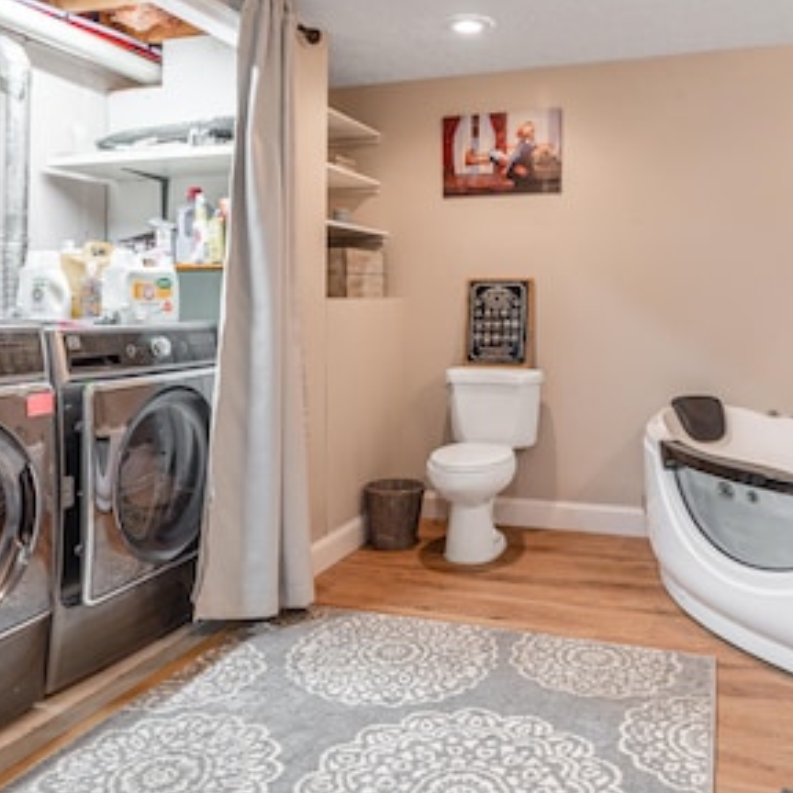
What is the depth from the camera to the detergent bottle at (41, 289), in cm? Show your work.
Edge pixels: (44, 249), (44, 321)
Real span across the view ≈ 22.9 cm
Span in the image = 321 - 249 = 72 px
Focal length ≈ 730 px
Depth = focal length * real span / span in the image = 730 * 22.9 / 72 = 232.2 cm
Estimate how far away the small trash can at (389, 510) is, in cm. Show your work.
Edge pixels: (393, 478), (393, 551)
Real span across the view ≈ 32.1 cm
Span in the image = 551 - 478 = 73 px
Depth = focal length * real span / span in the image = 730 * 32.1 / 73 = 321.0 cm
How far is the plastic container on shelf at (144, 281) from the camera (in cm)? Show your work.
Edge pixels: (100, 286), (179, 286)
Real span across the view ≈ 26.0 cm
Span in the image = 179 - 100 = 79 px
Depth = focal length * real span / span in the image = 730 * 26.0 / 79 = 240.3 cm
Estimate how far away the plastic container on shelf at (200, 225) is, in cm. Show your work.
Edge pixels: (201, 188), (196, 264)
Real span across the view ≈ 27.4 cm
Span in the image = sqrt((201 - 196)^2 + (264 - 188)^2) = 76 px
Depth = focal length * real span / span in the image = 730 * 27.4 / 76 = 263.2 cm
